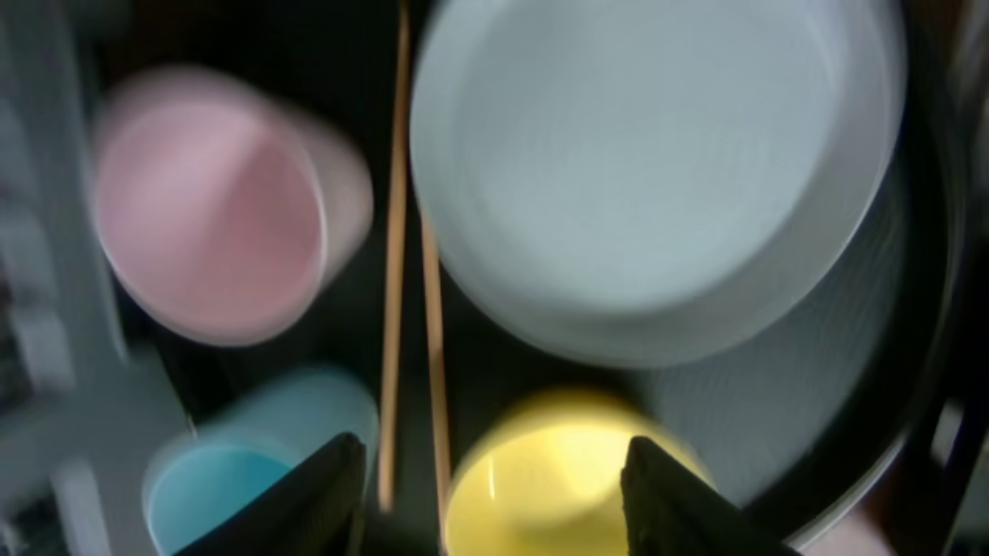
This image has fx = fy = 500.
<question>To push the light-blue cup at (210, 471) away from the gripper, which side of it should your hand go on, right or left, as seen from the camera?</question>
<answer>right</answer>
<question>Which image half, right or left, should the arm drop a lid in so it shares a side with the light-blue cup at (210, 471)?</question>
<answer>left</answer>
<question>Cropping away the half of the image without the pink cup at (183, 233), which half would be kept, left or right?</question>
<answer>left</answer>
